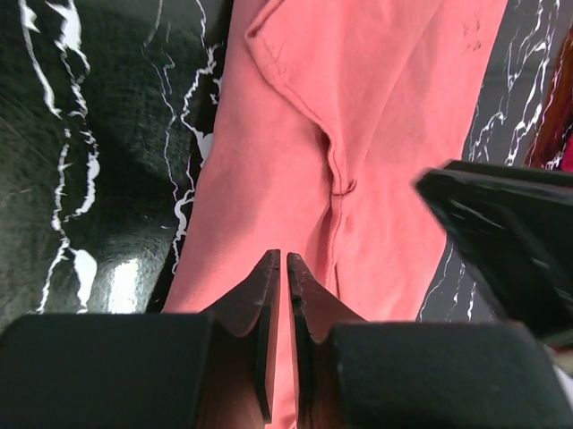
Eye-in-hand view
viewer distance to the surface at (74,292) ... 0.154 m
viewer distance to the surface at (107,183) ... 0.151 m
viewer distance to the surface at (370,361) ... 0.037 m
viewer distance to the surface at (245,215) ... 0.169 m
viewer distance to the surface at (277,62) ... 0.154 m
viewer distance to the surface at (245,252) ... 0.174 m
